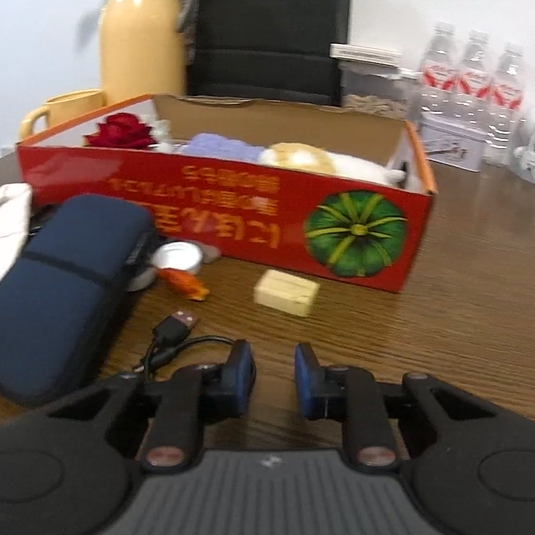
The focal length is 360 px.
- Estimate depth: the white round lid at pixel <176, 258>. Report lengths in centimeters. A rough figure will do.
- 22 cm
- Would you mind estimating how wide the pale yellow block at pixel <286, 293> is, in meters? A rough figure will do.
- 0.02 m
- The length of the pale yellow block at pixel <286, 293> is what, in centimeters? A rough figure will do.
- 3 cm
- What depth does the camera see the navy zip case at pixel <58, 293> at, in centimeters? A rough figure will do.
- 15 cm
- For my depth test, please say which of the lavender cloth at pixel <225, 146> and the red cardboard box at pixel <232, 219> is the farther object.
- the lavender cloth
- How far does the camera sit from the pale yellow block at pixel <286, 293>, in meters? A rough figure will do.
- 0.20 m
